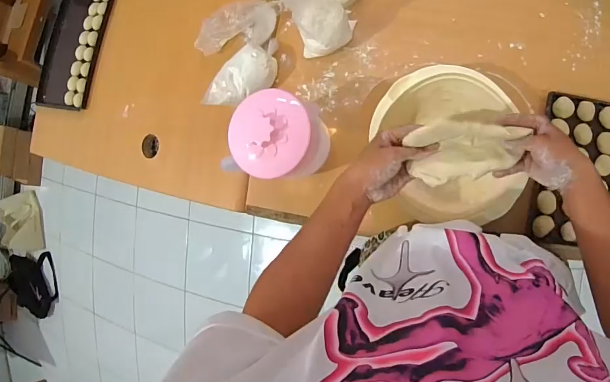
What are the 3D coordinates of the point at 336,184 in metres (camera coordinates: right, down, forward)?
(0.039, -0.008, 0.496)

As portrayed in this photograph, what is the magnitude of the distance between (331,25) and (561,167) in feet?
1.308

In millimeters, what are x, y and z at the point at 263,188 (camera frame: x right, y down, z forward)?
(-70, -3, 689)

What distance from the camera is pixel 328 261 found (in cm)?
47.7

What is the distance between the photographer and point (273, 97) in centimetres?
54.5

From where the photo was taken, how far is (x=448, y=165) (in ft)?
1.507

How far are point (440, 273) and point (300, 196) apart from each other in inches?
12.95

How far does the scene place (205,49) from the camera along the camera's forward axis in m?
0.718

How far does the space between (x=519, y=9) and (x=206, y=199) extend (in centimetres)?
65.3

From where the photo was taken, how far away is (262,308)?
438mm

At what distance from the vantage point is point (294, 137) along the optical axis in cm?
52.8

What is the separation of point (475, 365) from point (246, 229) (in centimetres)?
131.1

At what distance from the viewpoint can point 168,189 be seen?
2.623 ft

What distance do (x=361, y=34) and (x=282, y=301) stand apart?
0.457m

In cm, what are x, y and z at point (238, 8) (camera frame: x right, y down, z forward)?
(-13.8, -33.2, 70.2)

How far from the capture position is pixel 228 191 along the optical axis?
72.4 cm

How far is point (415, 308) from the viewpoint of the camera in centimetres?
31.8

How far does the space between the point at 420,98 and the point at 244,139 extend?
28.2 centimetres
